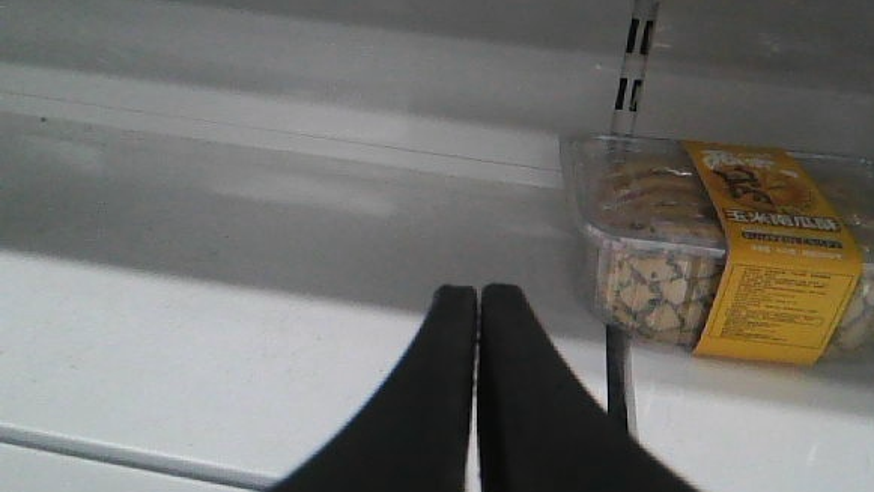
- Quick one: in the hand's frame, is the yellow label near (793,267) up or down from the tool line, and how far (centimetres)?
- Down: 13.5cm
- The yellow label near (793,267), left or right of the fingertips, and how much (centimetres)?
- Right: 17.3cm
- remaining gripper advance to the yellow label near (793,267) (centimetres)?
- About 25.3cm
